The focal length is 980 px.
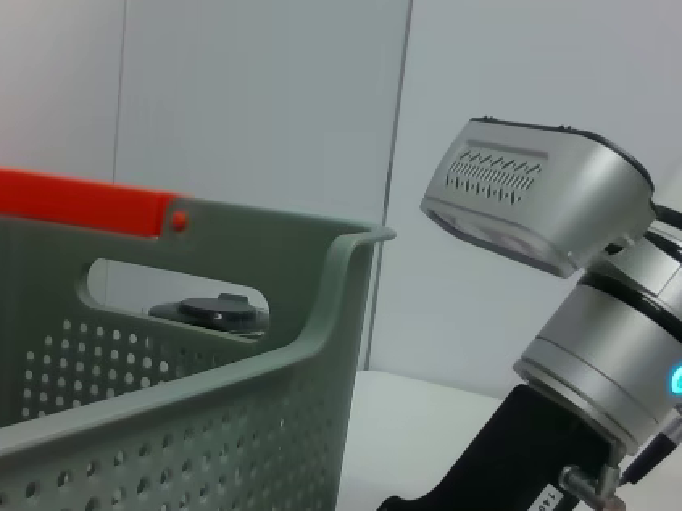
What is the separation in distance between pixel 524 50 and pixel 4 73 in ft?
1.67

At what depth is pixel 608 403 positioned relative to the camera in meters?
0.36

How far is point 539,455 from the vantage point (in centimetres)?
36.6

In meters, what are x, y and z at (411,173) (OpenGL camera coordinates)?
(0.066, 0.077, -0.931)

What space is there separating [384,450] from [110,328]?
0.975 feet

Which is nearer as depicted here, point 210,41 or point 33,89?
point 33,89

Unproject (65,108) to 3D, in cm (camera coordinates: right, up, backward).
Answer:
(-15.9, 8.5, -56.0)

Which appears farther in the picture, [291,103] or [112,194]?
[291,103]

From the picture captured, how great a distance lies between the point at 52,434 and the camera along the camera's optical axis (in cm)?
21.7

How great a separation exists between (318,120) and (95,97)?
0.26 metres

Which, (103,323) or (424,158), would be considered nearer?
(103,323)

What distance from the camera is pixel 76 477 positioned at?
0.779ft

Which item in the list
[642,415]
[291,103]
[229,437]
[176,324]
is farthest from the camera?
[291,103]

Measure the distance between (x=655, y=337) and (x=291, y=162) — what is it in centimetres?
45.8

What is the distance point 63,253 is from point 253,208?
0.11 metres

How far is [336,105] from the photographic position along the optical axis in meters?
0.83

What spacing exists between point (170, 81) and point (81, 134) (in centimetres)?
8.7

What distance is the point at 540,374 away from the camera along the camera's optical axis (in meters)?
0.38

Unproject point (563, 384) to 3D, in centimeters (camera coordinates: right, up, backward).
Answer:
(8.1, -4.8, -36.9)

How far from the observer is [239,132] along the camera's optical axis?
0.72 metres

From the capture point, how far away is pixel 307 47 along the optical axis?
2.560ft

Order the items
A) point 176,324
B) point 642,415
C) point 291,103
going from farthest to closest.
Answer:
point 291,103, point 176,324, point 642,415

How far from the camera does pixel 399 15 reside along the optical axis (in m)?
0.91
